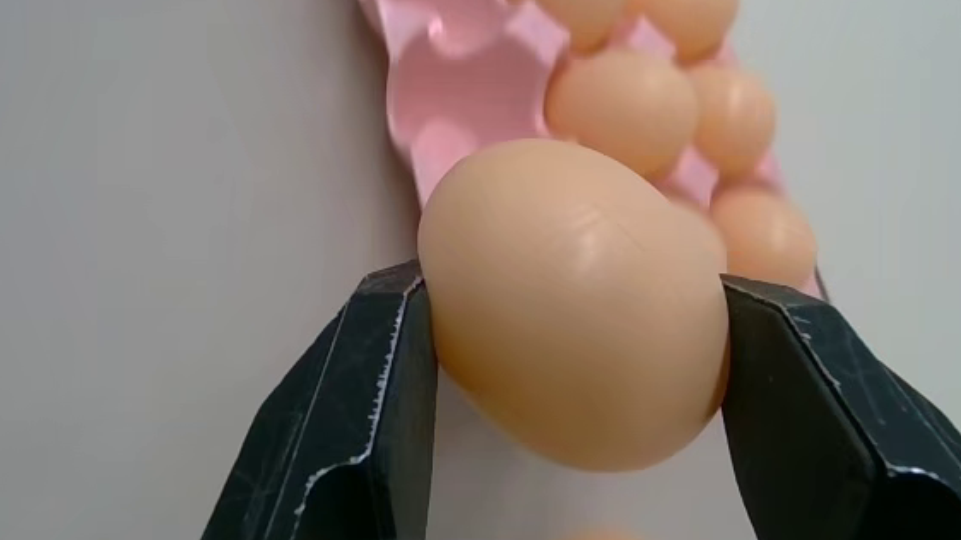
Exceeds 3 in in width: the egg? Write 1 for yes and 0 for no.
0

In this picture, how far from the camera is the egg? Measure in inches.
3.2 in

